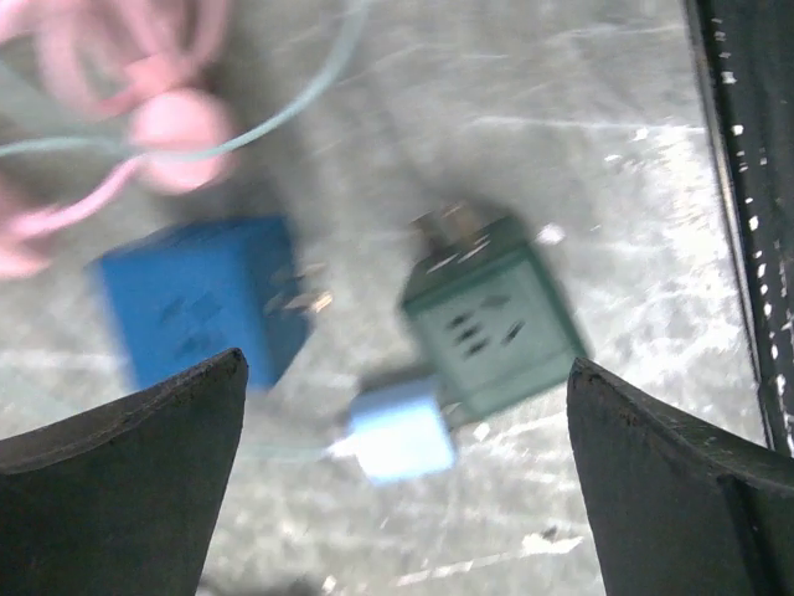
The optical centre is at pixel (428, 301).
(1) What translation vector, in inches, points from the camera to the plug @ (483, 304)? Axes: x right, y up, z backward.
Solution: (0.8, 0.0, -7.6)
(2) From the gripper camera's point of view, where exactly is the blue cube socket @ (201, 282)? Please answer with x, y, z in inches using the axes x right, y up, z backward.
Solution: (-3.2, 0.3, -7.6)
